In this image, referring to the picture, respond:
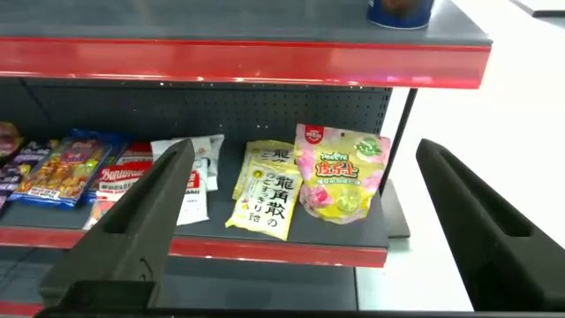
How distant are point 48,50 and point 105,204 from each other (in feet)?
1.37

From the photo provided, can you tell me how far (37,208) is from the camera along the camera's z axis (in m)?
0.66

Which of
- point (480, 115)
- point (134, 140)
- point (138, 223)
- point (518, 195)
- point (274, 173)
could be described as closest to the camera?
point (138, 223)

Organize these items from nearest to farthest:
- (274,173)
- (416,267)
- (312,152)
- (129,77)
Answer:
(129,77) < (312,152) < (274,173) < (416,267)

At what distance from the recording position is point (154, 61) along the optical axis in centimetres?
30.0

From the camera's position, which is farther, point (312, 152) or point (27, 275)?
point (27, 275)

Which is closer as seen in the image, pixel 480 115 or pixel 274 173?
pixel 274 173

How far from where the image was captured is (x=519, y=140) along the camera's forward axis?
157.3 cm

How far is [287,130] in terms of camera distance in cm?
76.2

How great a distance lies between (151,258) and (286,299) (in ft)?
3.09

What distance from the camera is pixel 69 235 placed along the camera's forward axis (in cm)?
61.9

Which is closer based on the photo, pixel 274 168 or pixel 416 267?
pixel 274 168

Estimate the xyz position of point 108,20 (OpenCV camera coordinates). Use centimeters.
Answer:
(-20.2, -16.3, 33.5)

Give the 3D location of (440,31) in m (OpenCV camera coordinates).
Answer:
(0.157, -0.130, 0.289)

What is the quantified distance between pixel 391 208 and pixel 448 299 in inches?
14.54

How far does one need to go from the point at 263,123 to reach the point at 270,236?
296mm

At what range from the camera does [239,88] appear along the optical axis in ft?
2.25

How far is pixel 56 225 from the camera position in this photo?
2.053ft

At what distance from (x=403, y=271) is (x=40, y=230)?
110.6cm

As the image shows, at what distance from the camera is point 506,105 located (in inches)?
68.43

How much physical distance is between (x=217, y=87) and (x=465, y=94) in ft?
5.64

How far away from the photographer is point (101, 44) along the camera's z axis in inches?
11.78

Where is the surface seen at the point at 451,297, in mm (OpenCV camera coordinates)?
(597, 481, 1032)
